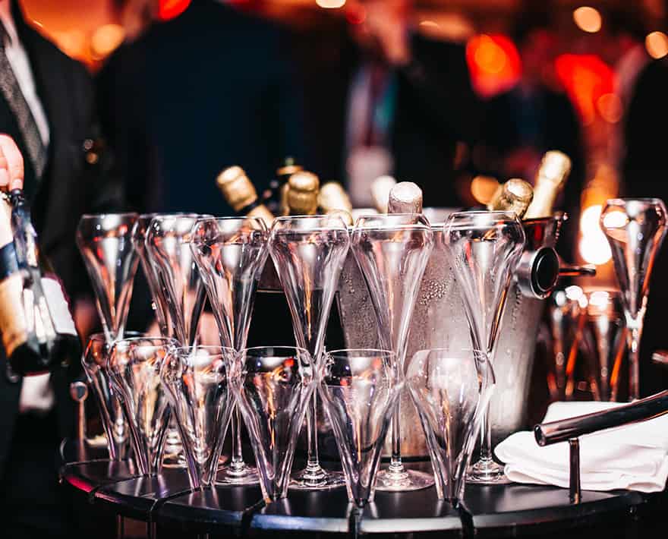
Operator: Would the silver ice bucket at (452, 324) make it through a 110 millimetres-wide passage? Yes or no?
Robot: No.
Operator: How far away from the viewer does the silver ice bucket at (452, 324) sit? A rough figure will do. Don't use digits.
Robot: One thousand one hundred ninety-three millimetres.
Operator: How far is the champagne flute at (310, 304) away from the silver ice bucket at (452, 324)? A rough figure will do. Don't use digits.
Robot: One hundred forty-four millimetres.
